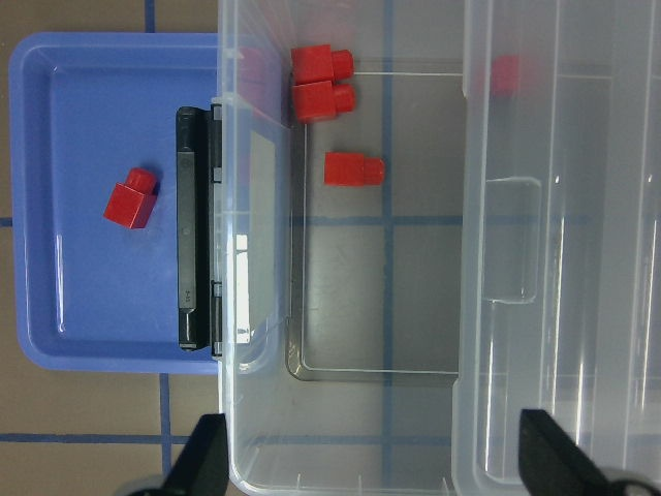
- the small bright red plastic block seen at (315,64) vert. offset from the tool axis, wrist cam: up by 195 mm
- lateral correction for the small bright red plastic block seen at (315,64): left
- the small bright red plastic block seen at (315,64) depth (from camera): 442 mm
